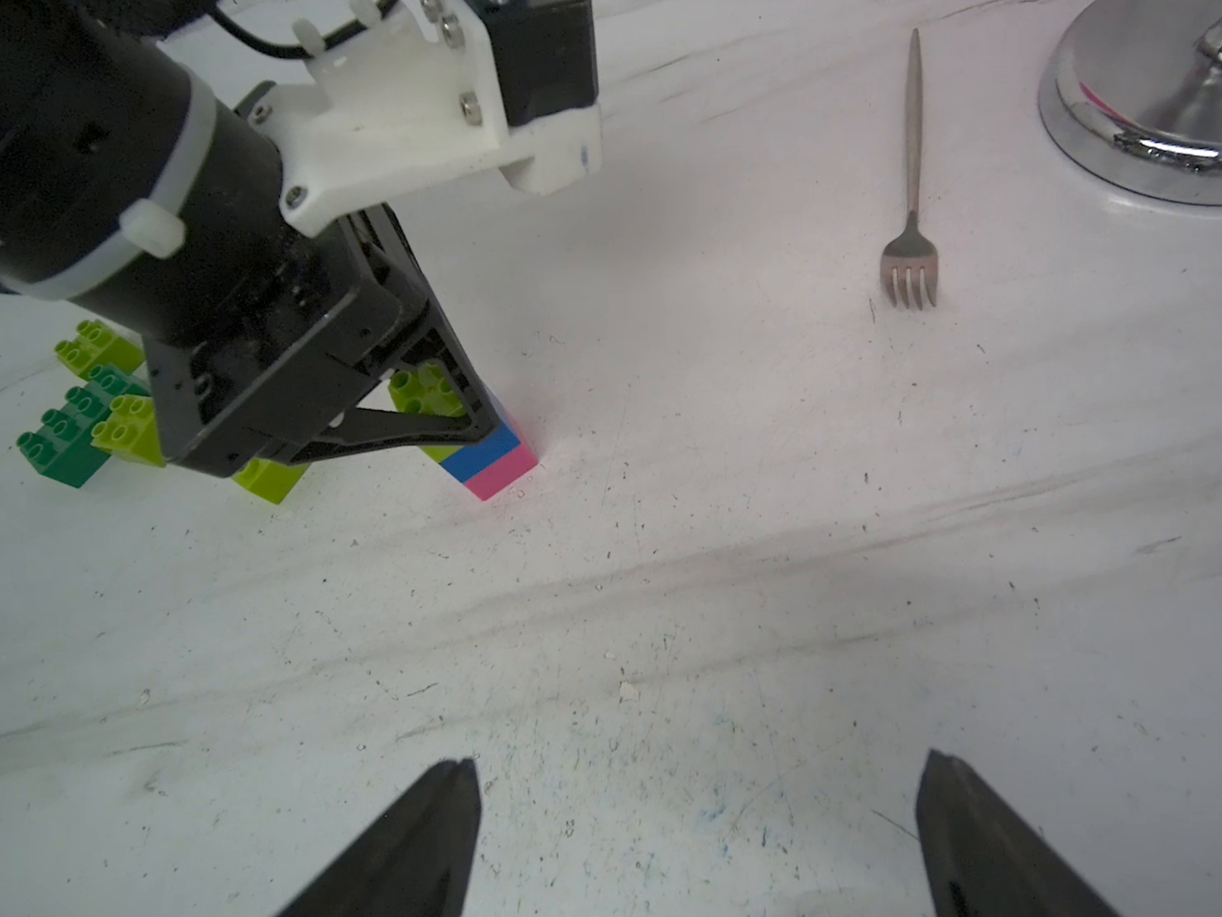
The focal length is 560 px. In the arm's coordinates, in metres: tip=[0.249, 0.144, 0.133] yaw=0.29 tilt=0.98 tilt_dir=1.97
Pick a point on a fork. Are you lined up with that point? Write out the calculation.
Fork: pixel (908, 272)
Spot straight below the gripper: (753, 801)
Gap right in the image ≈ 0.088 m
Gap up in the image ≈ 0.216 m
Image right, in the arm's axes = (cos(yaw), sin(yaw)) = (cos(0.29), sin(0.29)) = (0.958, 0.286)
Image up, in the arm's axes = (-sin(yaw), cos(yaw)) = (-0.286, 0.958)
Move = gap right · image right + gap up · image up = 0.088 · (0.958, 0.286) + 0.216 · (-0.286, 0.958) = (0.023, 0.232) m
Target = tip + move = (0.249, 0.144) + (0.023, 0.232) = (0.272, 0.376) m
Distance to move = √(0.023² + 0.232²) = 0.233 m
Lined up (within 0.02 m)? 0.233 ≥ 0.02, so no
